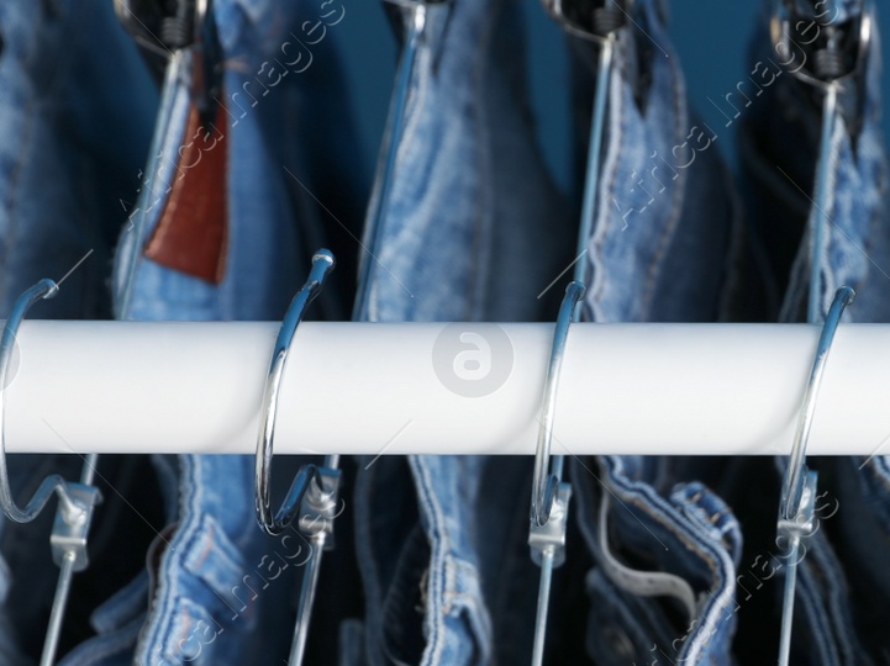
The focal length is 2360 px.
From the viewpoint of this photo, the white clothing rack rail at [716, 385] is 49.3 centimetres away.
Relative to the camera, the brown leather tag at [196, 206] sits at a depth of 57.9 centimetres.
